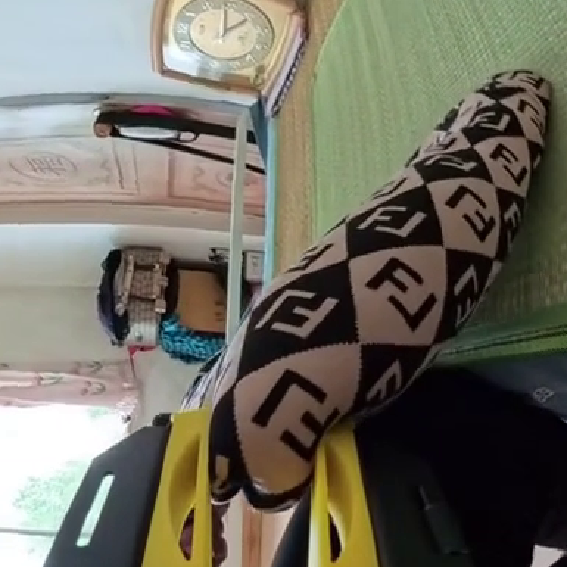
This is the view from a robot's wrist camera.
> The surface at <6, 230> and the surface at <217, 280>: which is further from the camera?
surface at <217, 280>
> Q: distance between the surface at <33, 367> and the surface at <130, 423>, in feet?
3
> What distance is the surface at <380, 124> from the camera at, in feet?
2
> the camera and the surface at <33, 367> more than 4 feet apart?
yes
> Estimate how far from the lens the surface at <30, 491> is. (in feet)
9
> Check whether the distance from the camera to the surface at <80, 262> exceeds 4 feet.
yes
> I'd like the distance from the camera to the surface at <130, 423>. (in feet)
9
